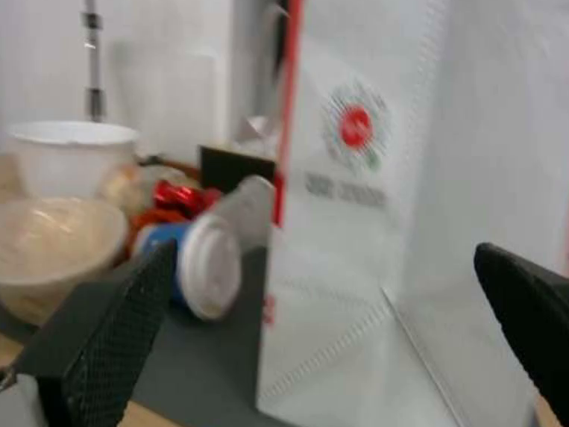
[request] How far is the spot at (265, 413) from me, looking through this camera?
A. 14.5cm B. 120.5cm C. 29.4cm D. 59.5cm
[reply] C
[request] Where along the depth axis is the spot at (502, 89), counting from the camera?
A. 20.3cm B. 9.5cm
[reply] A
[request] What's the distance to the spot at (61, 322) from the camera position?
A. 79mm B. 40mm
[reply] A
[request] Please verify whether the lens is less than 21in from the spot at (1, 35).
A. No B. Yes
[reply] A
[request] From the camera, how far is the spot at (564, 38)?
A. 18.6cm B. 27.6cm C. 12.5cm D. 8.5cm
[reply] A
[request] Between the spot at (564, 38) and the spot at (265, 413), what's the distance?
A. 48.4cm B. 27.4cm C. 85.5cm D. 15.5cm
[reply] B
